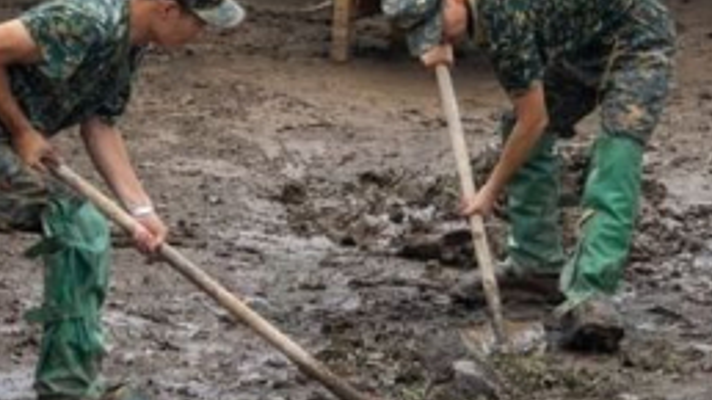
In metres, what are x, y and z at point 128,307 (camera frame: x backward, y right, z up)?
(-8.43, -0.73, -0.35)

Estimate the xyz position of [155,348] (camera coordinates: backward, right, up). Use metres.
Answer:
(-7.98, -0.61, -0.45)

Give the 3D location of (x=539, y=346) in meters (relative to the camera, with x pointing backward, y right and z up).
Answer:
(-7.99, 0.56, -0.45)

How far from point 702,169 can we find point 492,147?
92cm

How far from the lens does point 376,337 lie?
8179mm

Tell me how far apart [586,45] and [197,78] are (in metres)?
4.29

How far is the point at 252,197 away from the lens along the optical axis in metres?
10.2

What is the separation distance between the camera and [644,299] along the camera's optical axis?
8778mm

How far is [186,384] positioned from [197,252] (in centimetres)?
165

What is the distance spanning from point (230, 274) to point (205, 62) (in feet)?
12.9

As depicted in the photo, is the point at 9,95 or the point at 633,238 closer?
the point at 9,95

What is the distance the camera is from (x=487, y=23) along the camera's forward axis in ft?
25.5

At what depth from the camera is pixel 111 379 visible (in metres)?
7.58

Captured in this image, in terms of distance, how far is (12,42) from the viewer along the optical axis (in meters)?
6.60

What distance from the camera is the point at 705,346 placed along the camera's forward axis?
811cm

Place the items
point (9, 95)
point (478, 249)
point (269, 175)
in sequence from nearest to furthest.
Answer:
point (9, 95), point (478, 249), point (269, 175)

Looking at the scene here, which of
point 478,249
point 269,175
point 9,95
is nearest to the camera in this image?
point 9,95

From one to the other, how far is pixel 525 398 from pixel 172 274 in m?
1.87

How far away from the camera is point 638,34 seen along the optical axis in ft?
27.0

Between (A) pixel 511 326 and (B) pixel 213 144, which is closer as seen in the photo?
(A) pixel 511 326

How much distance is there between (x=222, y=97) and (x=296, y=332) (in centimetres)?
382

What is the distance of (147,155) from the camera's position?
10.7 meters

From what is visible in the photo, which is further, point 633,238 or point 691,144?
point 691,144
